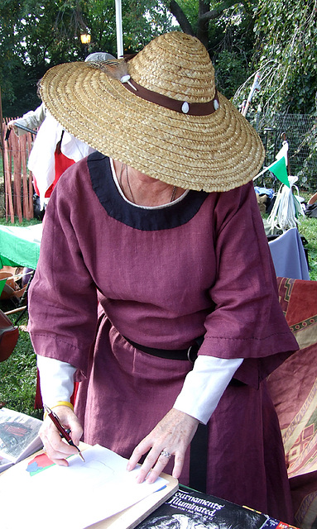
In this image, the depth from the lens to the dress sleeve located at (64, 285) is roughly 5 feet.
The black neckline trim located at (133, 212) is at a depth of 5 feet.
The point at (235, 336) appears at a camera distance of 5 feet.
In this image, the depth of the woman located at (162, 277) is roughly 5 feet.
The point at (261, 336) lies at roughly 5 feet from the camera.
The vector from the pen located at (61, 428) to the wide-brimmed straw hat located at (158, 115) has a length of 2 feet.
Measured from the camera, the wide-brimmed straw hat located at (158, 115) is 5 feet away.
